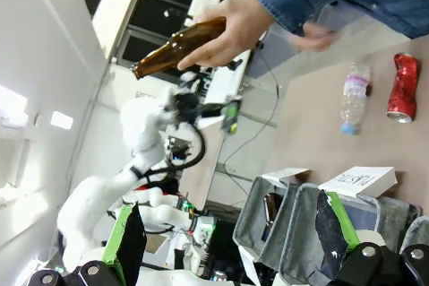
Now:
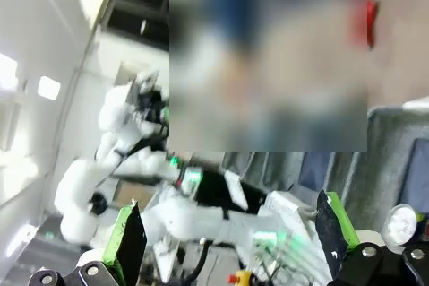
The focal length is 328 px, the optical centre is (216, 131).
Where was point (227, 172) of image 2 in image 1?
[240, 246]
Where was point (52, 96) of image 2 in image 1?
[66, 126]
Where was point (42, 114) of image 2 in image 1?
[55, 146]
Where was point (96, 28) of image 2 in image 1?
[111, 58]
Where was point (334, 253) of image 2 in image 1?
on the gripper
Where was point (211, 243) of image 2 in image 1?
out of view
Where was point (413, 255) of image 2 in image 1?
on the gripper
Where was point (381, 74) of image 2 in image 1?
[423, 155]
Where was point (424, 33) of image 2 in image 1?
out of view
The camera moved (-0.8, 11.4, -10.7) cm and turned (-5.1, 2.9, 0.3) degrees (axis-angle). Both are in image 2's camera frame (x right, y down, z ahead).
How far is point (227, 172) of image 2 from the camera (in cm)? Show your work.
Match in image 1: (240, 246)
Lens distortion: too large to triangulate
Depth by eye ≈ 100.9 cm
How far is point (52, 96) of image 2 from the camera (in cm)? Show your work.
Match in image 1: (66, 126)
Lens distortion: too large to triangulate
Depth by eye ≈ 423.5 cm
